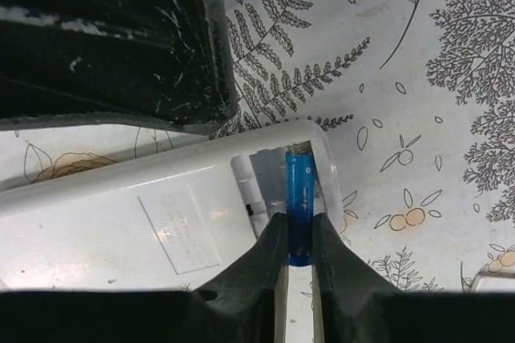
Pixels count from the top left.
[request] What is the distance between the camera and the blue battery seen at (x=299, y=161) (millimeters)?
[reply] 132mm, roughly.
